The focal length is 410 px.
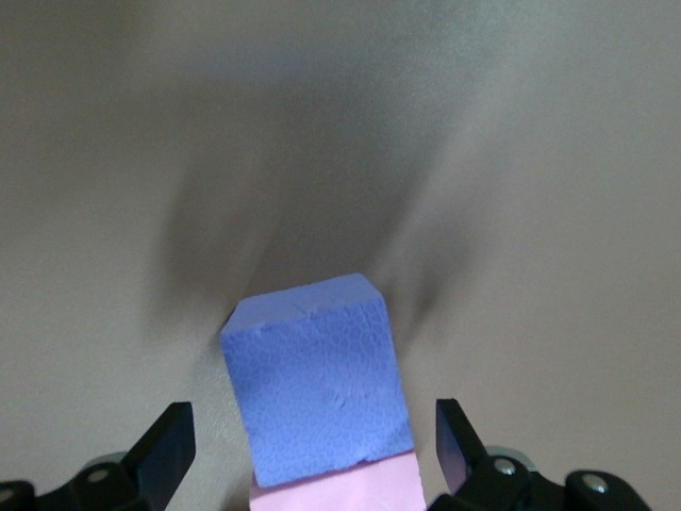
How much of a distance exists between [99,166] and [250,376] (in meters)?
0.119

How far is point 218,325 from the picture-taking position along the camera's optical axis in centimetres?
19.2

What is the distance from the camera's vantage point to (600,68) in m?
0.201

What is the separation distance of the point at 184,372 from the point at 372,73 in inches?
6.48

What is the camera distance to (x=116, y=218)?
18.3cm

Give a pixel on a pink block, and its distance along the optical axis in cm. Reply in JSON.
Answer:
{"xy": [341, 492], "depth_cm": 14.5}

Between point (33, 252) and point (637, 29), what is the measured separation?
0.304 metres

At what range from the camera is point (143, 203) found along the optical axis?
0.184m

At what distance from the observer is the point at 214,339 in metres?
0.193

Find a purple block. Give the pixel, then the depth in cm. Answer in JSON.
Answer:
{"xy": [314, 379], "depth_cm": 14.1}

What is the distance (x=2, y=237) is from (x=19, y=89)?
0.211ft

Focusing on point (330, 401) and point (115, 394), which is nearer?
point (330, 401)

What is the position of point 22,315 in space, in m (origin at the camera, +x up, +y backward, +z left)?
(-0.026, -0.183, 0.143)

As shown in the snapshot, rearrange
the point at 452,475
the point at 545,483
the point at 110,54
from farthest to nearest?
1. the point at 110,54
2. the point at 452,475
3. the point at 545,483

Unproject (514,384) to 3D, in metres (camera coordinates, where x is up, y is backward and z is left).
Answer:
(-0.066, -0.211, -0.088)

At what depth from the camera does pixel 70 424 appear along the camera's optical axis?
189 mm

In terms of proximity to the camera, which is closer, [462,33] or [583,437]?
[462,33]

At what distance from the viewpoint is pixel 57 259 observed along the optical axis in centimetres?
18.2

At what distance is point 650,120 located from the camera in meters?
0.206
